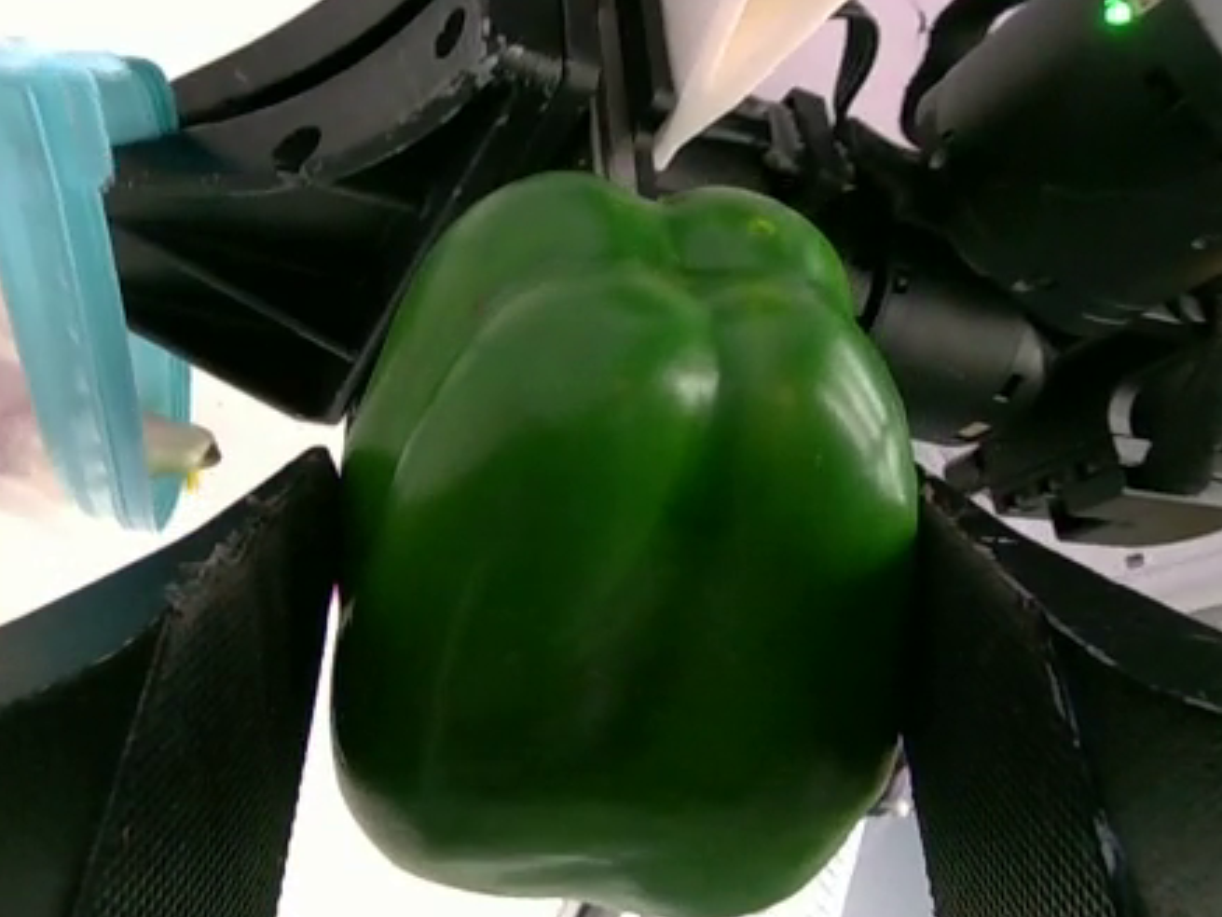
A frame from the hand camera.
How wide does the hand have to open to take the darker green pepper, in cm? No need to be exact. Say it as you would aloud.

six centimetres

